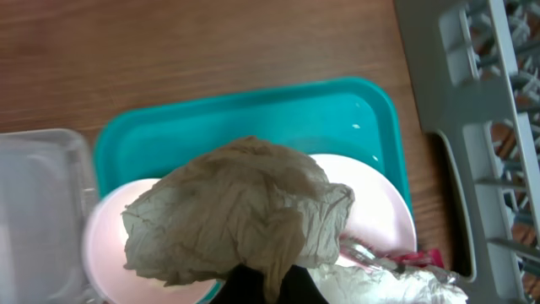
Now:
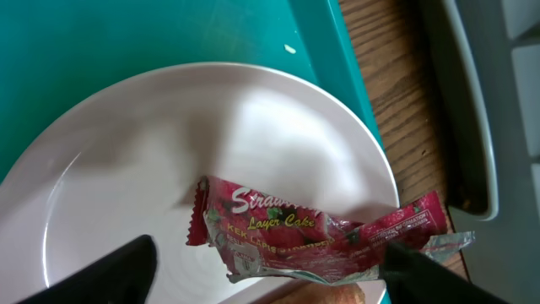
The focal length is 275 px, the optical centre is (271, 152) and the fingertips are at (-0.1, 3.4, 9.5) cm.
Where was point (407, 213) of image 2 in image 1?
[420, 255]
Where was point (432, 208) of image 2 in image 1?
[434, 256]
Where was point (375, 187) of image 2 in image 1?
[405, 238]
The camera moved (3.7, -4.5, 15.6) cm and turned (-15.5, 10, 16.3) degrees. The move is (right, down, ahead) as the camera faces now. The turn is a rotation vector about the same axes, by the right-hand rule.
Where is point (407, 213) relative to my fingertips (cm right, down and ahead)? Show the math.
Same point in image 1: (420, 255)
Lens distortion: small
With the camera's turn undone = (420, 255) rotated by (15.5, -10, -16.3) degrees = (368, 139)
Shift in y = 139 - 213 = -74 px
Pixels from centre = 139 - 152 = -13 px
Depth = (focal length · move down - pixels from centre · move ahead) / shift = (275 · (-4.5) - (-13) · 15.6) / (-74) = (-1237.5 - (-202.8)) / (-74) = -1034.7 / (-74) = 14.0 cm
Right of the camera = (x - centre x) · depth / focal length = (407 - 271) · 14.0 / 275 = 6.9 cm
Down from the camera = (y - centre y) · depth / focal length = (213 - 152) · 14.0 / 275 = 3.1 cm
Offset = (right, down, depth) - fingertips = (6.9, 3.1, 14.0) - (-0.1, 3.4, 9.5) = (7.0, -0.3, 4.5) cm
If I closed now, would that point be between the fingertips? no
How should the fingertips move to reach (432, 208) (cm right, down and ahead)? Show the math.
Same point in image 1: (434, 256)
Lens distortion: small
With the camera's turn undone = (434, 256) rotated by (15.5, -10, -16.3) degrees = (380, 136)
Shift in y = 136 - 208 = -72 px
Pixels from centre = 136 - 152 = -16 px
Depth = (focal length · move down - pixels from centre · move ahead) / shift = (275 · (-4.5) - (-16) · 15.6) / (-72) = (-1237.5 - (-249.6)) / (-72) = -987.9 / (-72) = 13.7 cm
Right of the camera = (x - centre x) · depth / focal length = (432 - 271) · 13.7 / 275 = 8.0 cm
Down from the camera = (y - centre y) · depth / focal length = (208 - 152) · 13.7 / 275 = 2.8 cm
Offset = (right, down, depth) - fingertips = (8.0, 2.8, 13.7) - (-0.1, 3.4, 9.5) = (8.1, -0.6, 4.2) cm
If I closed now, would that point be between the fingertips? no
